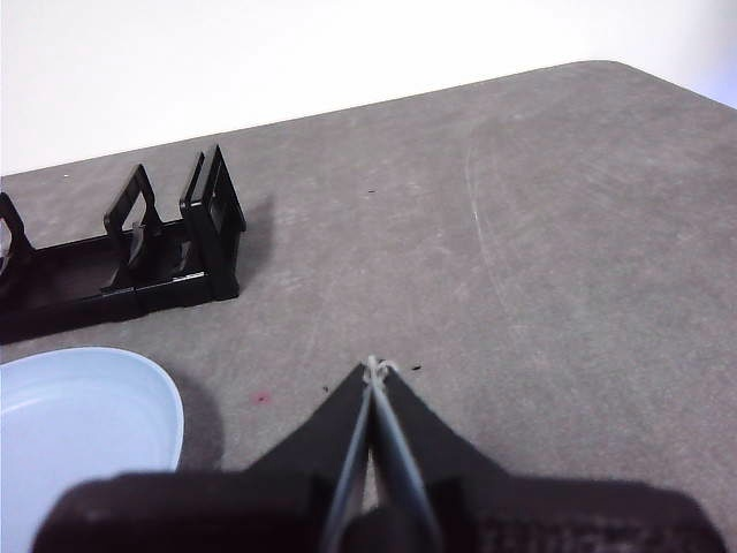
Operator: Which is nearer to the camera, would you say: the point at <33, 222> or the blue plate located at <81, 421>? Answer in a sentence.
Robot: In the depth comparison of the point at <33, 222> and the blue plate located at <81, 421>, the closer one is the blue plate located at <81, 421>.
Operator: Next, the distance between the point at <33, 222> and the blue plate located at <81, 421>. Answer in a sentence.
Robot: As the crow flies, the point at <33, 222> to the blue plate located at <81, 421> is 0.361 m.
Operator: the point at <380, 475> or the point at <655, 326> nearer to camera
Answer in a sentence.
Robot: Checking the point at <380, 475> against the point at <655, 326>, the one with less depth is the point at <380, 475>.
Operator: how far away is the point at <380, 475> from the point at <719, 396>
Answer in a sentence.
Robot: The straight-line distance between the point at <719, 396> and the point at <380, 475> is 0.214 m.
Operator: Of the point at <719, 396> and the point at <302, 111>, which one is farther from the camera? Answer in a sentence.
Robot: As for the point at <302, 111> and the point at <719, 396>, the farther away is the point at <302, 111>.
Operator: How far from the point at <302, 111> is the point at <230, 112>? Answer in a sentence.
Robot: A straight line from the point at <230, 112> to the point at <302, 111> would be 0.098 m long.
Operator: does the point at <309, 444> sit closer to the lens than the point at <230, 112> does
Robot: Yes
